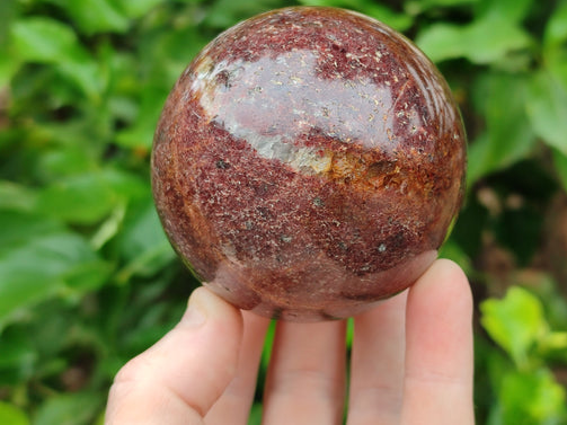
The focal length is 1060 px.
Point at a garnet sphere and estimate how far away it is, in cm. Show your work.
Position in the image: (308, 162)
Edges: (197, 275), (421, 52)
Apparent size = √((421 - 197)² + (275 - 52)²) = 316 px
Real size ≈ 7.0 cm
Depth = focal length · real size / apparent size = 1060 · 7.0 / 316 = 23.5 cm
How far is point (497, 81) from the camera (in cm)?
30.6
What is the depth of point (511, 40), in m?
0.29
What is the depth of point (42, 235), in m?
0.30
